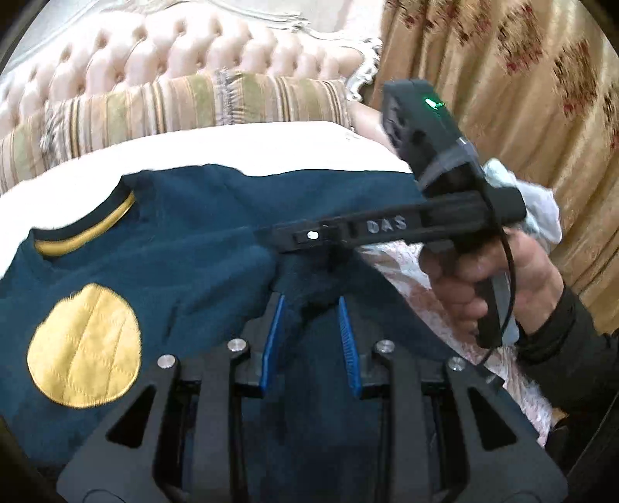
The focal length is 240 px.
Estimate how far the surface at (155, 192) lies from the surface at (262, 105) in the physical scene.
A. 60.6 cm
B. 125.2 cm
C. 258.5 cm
A
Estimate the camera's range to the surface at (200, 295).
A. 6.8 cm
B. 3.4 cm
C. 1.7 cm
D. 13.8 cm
D
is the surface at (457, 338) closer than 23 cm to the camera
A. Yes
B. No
A
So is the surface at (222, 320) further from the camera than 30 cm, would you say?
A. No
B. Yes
A
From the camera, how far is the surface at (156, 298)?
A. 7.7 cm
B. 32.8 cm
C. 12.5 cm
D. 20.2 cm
C
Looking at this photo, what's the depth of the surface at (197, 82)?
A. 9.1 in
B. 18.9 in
B
